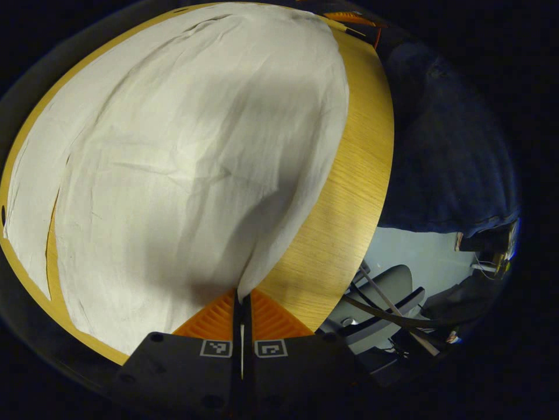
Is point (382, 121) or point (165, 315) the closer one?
point (165, 315)

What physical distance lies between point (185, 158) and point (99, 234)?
0.110 m

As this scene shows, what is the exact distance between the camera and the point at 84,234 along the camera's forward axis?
98 millimetres

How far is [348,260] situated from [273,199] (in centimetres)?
9.6

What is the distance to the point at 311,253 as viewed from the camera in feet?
0.497

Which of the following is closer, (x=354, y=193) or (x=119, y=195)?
(x=119, y=195)

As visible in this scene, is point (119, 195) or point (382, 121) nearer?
point (119, 195)

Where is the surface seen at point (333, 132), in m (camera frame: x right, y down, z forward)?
(0.051, -0.077, 0.148)

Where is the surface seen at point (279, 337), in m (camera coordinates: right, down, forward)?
(0.004, 0.070, 0.072)

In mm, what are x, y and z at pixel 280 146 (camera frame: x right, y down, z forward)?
(3, -56, 138)

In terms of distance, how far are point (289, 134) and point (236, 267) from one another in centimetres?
12.6

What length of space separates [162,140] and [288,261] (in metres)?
0.151

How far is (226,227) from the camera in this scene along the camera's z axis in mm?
131

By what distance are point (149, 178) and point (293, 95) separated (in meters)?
0.148

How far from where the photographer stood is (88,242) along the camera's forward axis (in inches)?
3.89

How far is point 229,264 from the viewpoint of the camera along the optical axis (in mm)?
132

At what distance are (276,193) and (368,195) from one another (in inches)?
3.64

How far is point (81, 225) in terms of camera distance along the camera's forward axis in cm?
9.6

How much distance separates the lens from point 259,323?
0.085 meters

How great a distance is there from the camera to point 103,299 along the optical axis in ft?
0.330

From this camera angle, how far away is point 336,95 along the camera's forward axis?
0.494ft
